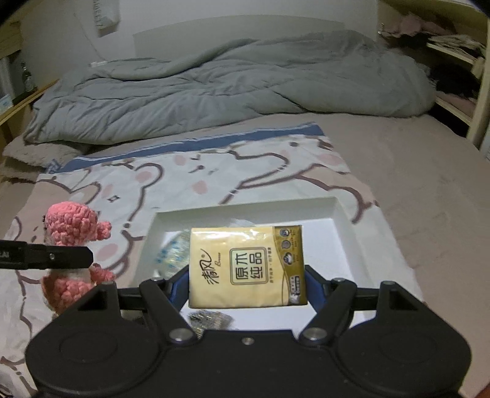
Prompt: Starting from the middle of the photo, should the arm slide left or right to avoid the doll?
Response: right

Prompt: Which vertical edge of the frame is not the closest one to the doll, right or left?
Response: right

